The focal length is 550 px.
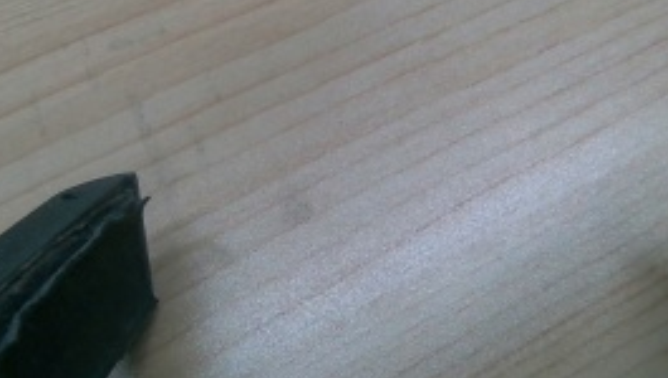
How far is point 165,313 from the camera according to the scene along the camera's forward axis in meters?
0.100

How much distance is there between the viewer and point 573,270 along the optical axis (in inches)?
3.91

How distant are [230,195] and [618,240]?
0.075 metres

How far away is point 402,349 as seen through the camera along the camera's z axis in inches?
3.78

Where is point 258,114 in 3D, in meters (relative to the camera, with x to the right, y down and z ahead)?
(-0.016, -0.016, 0.115)

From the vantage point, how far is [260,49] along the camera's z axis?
12.1 centimetres

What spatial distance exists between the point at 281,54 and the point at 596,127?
69 millimetres

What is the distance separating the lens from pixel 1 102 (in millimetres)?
119

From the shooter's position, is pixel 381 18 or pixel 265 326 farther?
pixel 381 18

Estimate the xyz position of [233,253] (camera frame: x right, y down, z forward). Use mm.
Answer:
(-19, 12, 104)

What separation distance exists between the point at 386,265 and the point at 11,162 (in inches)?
3.11

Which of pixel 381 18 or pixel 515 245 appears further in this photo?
pixel 381 18

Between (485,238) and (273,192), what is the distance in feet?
0.136

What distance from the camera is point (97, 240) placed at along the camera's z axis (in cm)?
7.4

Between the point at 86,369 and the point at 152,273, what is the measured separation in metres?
0.031

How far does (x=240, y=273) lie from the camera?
0.102 m

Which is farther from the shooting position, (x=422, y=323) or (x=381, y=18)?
(x=381, y=18)

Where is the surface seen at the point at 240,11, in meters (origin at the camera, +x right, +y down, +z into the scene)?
(-0.022, -0.041, 0.126)

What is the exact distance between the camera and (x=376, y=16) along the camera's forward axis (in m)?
0.124

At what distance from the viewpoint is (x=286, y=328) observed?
0.098 m

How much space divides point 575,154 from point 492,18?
3.7 cm
